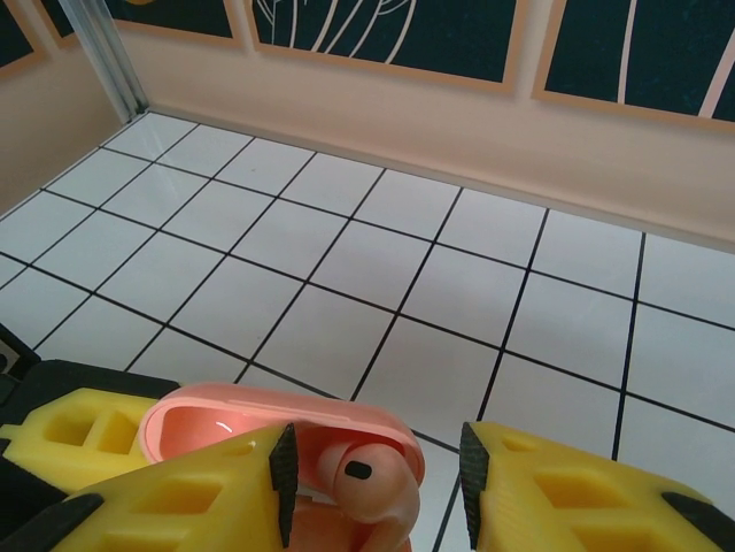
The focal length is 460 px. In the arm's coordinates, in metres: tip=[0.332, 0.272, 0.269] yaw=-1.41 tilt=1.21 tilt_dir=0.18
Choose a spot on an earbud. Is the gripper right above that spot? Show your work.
Earbud: at (369, 480)
Going straight down, the gripper lands at: (377, 451)
Error right in the image: about -0.002 m
Error up in the image: about -0.005 m
Image right, in the arm's axes = (cos(yaw), sin(yaw)) = (cos(-1.41), sin(-1.41)) = (0.160, -0.987)
Image up, in the arm's axes = (-sin(yaw), cos(yaw)) = (0.987, 0.160)
Move = error right * image right + error up * image up = -0.002 * (0.160, -0.987) + (-0.005) * (0.987, 0.160) = (-0.005, 0.001) m
Goal = tip + move = (0.332, 0.272) + (-0.005, 0.001) = (0.327, 0.273) m
Length of the move = sqrt((-0.005)^2 + 0.001^2) = 0.005 m
Lined up (within 0.02 m)? 0.005 < 0.02, so yes
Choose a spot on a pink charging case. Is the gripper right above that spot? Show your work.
Pink charging case: at (200, 414)
Going straight down, the gripper lands at: (377, 451)
Error right in the image: about -0.038 m
Error up in the image: about 0.008 m
Image right, in the arm's axes = (cos(yaw), sin(yaw)) = (cos(-1.41), sin(-1.41)) = (0.160, -0.987)
Image up, in the arm's axes = (-sin(yaw), cos(yaw)) = (0.987, 0.160)
Move = error right * image right + error up * image up = -0.038 * (0.160, -0.987) + 0.008 * (0.987, 0.160) = (0.002, 0.039) m
Goal = tip + move = (0.332, 0.272) + (0.002, 0.039) = (0.334, 0.311) m
Length of the move = sqrt(0.002^2 + 0.039^2) = 0.039 m
Lined up (within 0.02 m)? 0.039 >= 0.02, so no
